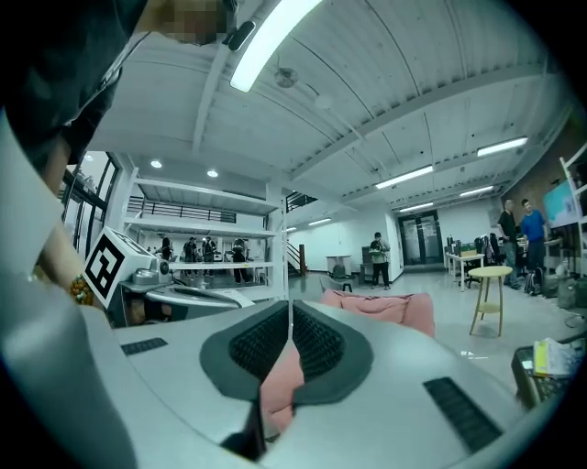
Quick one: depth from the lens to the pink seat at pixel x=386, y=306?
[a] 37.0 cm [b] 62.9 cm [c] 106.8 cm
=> [b] 62.9 cm
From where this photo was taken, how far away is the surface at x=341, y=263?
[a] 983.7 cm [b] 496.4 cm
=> [b] 496.4 cm
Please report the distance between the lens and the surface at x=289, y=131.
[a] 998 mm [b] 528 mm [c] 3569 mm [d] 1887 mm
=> [d] 1887 mm
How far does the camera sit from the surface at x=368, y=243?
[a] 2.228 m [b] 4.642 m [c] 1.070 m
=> [b] 4.642 m
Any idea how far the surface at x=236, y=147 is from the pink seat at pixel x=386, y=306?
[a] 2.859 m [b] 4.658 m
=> [a] 2.859 m
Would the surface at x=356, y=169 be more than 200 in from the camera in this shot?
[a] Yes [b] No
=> [b] No
